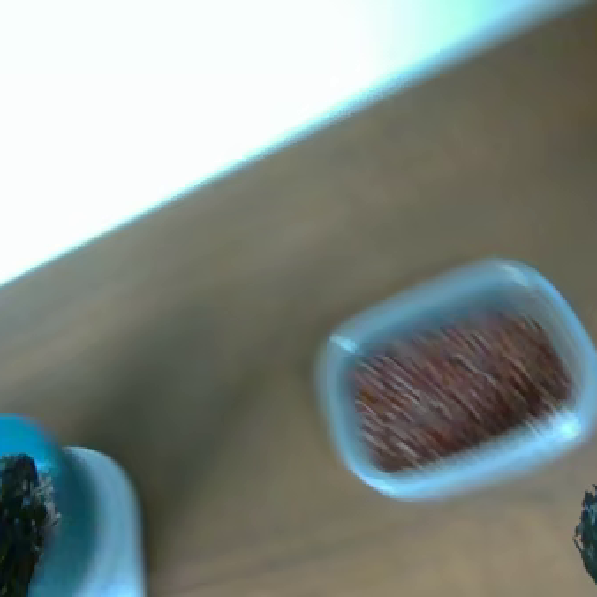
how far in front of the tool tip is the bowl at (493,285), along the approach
26.4 cm.
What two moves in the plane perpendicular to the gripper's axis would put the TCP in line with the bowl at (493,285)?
10.9 cm right; 8.7 cm down.
